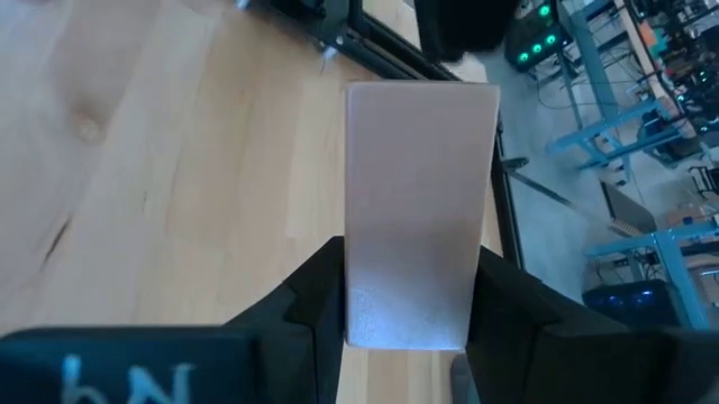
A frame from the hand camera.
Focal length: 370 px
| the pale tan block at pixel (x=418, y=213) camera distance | 74 millimeters |
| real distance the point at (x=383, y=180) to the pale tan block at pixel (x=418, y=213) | 10 millimeters |
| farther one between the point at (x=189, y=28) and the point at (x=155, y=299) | the point at (x=189, y=28) |
